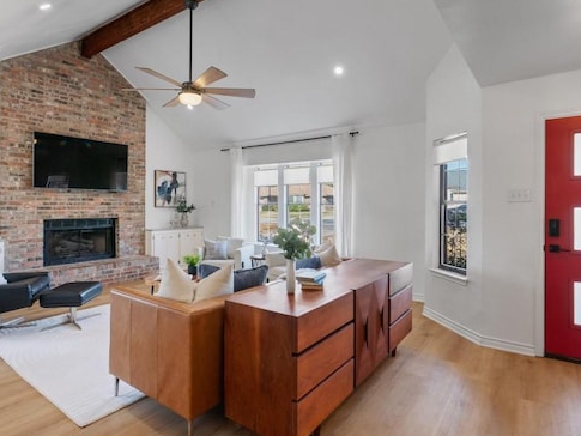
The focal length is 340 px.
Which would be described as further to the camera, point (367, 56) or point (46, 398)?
point (367, 56)

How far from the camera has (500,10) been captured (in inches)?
100

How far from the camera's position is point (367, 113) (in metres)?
5.22

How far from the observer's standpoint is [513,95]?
3292 mm

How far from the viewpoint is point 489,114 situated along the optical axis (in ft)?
11.2

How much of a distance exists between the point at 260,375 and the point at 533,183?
2997mm

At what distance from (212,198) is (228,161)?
934 mm

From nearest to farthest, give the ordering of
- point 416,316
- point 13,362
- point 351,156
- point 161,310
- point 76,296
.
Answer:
point 161,310
point 13,362
point 76,296
point 416,316
point 351,156

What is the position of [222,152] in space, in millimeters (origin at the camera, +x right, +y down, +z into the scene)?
(-1497, -1430, 7398)

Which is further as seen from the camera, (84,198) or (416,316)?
(84,198)

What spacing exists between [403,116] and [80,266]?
18.4 ft

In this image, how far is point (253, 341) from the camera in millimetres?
1942

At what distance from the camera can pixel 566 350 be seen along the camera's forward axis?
3.16 m

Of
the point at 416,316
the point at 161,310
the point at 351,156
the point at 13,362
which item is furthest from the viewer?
the point at 351,156

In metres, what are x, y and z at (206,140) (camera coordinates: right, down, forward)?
(-1.82, -1.68, 7.32)

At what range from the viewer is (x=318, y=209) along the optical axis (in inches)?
250

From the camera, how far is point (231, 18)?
4341mm

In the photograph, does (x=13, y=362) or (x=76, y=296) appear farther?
(x=76, y=296)

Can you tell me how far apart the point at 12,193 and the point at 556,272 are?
694 centimetres

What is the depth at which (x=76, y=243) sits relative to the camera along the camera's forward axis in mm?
5918

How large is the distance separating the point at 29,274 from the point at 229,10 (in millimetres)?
4118

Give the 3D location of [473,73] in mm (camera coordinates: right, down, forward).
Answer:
(1747, -1383, 3297)

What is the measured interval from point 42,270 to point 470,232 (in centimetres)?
587
